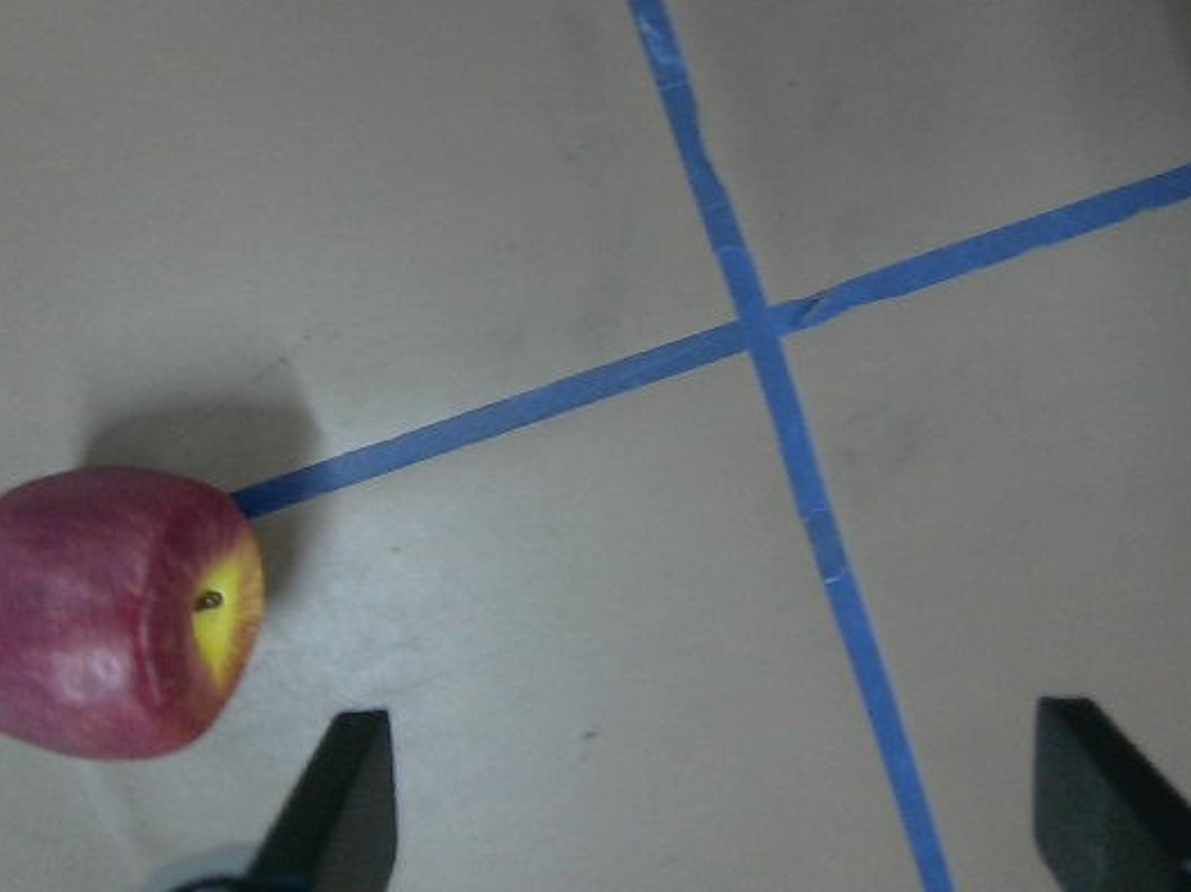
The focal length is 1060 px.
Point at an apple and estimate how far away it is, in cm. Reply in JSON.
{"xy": [103, 595], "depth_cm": 26.1}
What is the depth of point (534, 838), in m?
0.347
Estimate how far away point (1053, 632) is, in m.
0.340
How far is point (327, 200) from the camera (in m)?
0.309
